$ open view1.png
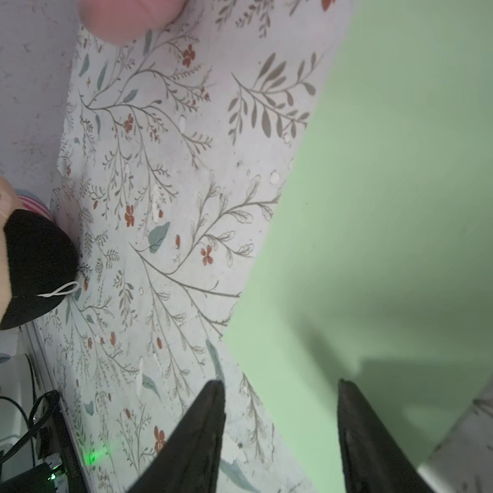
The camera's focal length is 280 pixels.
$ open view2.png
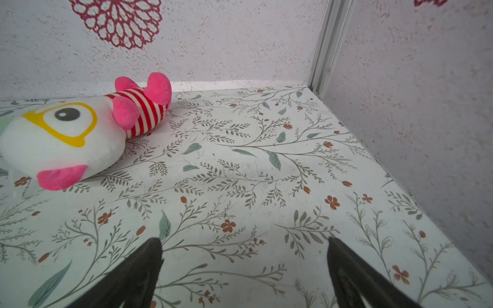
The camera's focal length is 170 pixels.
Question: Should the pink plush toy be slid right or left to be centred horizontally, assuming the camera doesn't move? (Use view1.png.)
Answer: right

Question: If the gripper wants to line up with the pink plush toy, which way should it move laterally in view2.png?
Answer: left

